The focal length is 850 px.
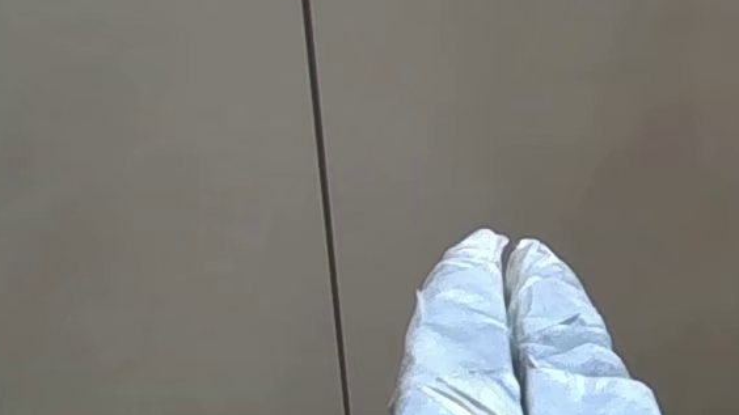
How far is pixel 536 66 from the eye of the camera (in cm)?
55.5

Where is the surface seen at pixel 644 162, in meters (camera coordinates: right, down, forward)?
(0.194, -0.031, 0.600)

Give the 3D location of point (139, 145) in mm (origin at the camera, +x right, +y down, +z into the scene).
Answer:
(-152, -39, 587)

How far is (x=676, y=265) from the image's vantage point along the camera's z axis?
0.66 meters

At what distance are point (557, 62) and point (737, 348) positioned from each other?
13.35 inches

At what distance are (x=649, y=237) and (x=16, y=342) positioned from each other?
50.8 centimetres

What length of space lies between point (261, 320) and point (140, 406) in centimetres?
15.4

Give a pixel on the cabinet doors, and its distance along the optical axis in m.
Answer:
(113,159), 0.594 m

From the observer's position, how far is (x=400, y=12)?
0.53 meters

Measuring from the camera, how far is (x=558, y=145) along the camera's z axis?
1.939 ft

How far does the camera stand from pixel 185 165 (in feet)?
1.96

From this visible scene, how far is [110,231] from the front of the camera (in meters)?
0.63

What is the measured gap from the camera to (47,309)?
2.214 ft

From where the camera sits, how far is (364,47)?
54.7 centimetres

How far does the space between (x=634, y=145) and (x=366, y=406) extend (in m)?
0.33
